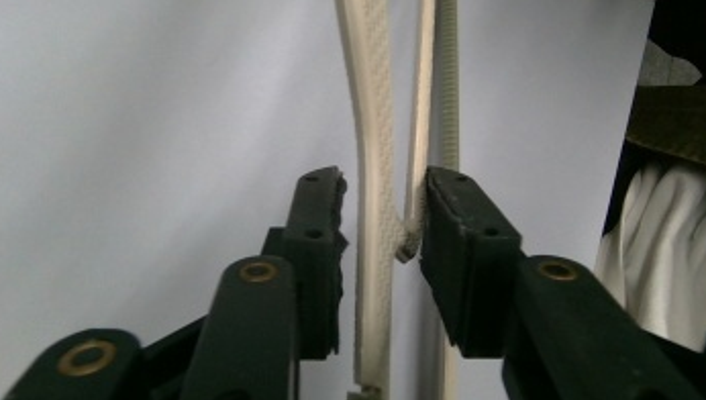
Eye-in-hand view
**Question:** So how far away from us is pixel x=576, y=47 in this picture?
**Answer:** 8.5 in

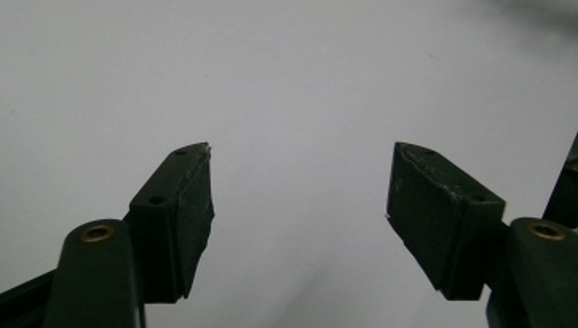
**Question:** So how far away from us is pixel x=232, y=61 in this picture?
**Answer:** 10.2 in

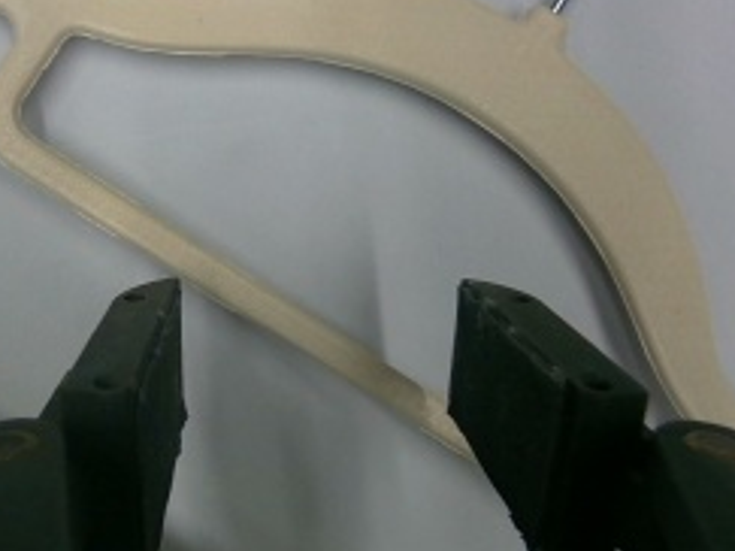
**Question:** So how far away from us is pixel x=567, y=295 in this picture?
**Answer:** 5.3 in

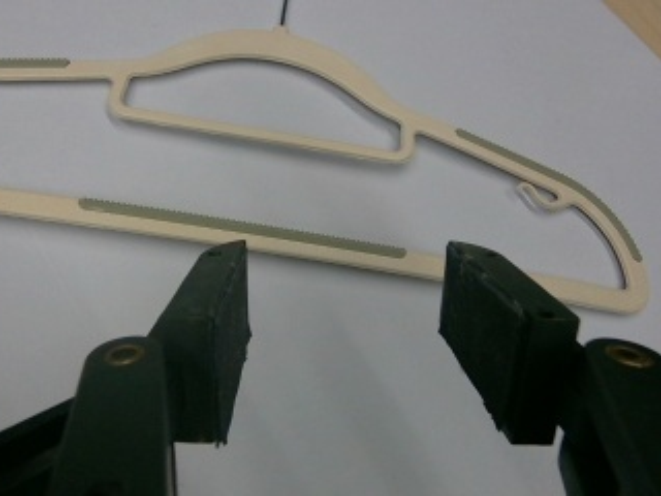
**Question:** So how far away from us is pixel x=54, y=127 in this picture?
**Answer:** 8.2 in

